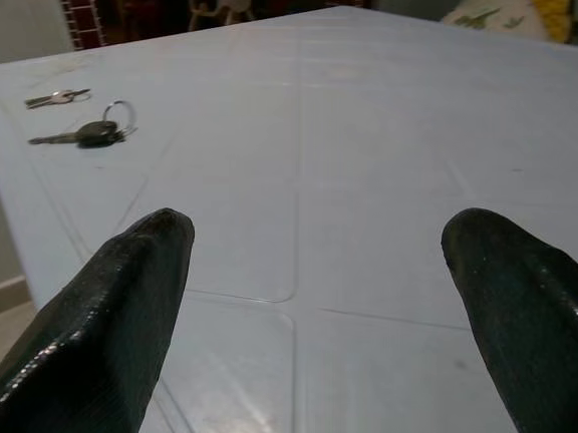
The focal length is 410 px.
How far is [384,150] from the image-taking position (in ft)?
1.08

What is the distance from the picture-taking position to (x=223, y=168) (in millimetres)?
307

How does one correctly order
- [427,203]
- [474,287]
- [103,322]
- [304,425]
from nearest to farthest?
1. [103,322]
2. [474,287]
3. [304,425]
4. [427,203]

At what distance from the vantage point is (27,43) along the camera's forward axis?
35.24 inches

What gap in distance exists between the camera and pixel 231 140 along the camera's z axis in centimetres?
34.7

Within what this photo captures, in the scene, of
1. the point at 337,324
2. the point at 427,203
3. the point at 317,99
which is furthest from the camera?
the point at 317,99

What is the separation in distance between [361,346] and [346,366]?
0.01 m

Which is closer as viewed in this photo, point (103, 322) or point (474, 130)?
point (103, 322)

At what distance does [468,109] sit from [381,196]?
0.647 ft

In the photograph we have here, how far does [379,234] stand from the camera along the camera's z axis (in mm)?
240

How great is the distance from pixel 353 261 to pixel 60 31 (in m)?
1.01

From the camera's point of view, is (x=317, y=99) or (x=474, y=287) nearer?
(x=474, y=287)

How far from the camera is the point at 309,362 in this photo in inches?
6.70

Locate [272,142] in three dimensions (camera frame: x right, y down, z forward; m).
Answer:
(-0.014, -0.063, 0.342)

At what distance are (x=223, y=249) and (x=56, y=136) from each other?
22.8cm

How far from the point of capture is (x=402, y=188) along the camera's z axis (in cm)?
28.0

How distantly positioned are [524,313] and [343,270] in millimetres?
143

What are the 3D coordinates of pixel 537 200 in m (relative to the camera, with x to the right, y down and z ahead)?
(0.163, -0.010, 0.268)

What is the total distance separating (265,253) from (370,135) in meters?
0.18

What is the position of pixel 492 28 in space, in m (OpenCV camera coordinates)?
(0.568, -0.526, 1.122)

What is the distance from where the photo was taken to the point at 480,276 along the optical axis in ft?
0.29

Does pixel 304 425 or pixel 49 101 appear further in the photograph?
pixel 49 101

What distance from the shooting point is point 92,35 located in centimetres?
93.3
